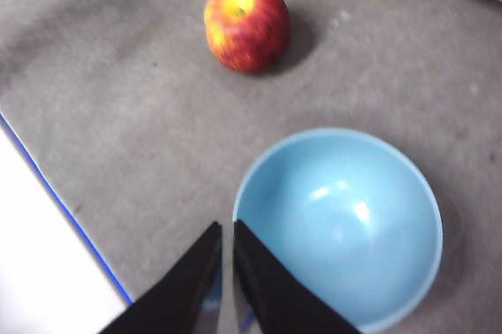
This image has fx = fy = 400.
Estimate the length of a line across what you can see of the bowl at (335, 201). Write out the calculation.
Physical size: about 12.2 cm
Opposite edges: (274, 145), (428, 290)
Apparent size = sqrt((428 - 274)^2 + (290 - 145)^2) = 212 px
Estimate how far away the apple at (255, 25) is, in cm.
32.9
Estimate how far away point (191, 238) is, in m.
0.318
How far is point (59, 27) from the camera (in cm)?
47.9
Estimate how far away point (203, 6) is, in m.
0.427
